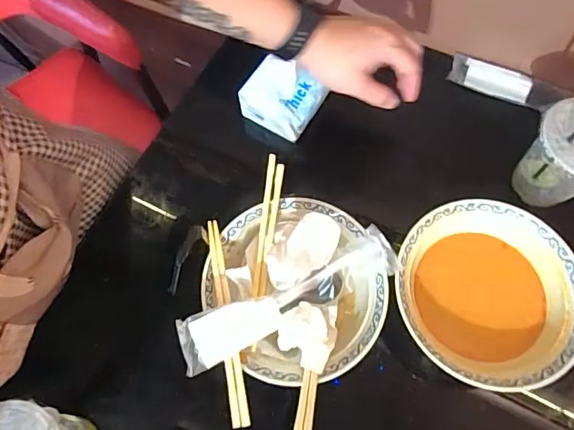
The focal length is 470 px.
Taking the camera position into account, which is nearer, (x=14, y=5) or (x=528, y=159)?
(x=528, y=159)

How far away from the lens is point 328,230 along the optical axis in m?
0.454

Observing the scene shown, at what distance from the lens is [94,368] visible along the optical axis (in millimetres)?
597

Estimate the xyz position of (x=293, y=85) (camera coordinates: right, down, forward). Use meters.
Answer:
(0.008, -0.166, 0.586)

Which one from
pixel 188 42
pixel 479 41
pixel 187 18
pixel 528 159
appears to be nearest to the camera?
pixel 187 18

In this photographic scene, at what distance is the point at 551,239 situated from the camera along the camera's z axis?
1.629 ft

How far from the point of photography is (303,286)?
458 millimetres

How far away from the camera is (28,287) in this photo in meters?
0.443

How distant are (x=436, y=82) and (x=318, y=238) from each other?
0.344 meters

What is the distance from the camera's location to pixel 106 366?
0.603 meters

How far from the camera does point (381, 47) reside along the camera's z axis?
0.438 metres

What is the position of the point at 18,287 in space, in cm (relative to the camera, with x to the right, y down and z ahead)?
(-24.9, 6.7, 43.3)

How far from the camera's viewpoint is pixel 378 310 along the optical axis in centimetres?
47.5

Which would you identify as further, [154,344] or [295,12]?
[154,344]

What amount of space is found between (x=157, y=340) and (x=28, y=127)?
0.319m

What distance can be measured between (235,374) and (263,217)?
16.0cm

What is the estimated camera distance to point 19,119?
1.523ft

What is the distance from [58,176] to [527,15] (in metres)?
0.581

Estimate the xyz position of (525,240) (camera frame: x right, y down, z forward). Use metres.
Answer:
(0.255, 0.026, 0.507)

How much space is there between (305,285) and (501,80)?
0.413 metres

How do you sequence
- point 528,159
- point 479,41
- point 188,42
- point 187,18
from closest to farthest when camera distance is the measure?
point 187,18 → point 528,159 → point 479,41 → point 188,42

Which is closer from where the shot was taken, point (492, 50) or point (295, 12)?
point (295, 12)

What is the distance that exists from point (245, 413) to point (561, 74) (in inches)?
22.45
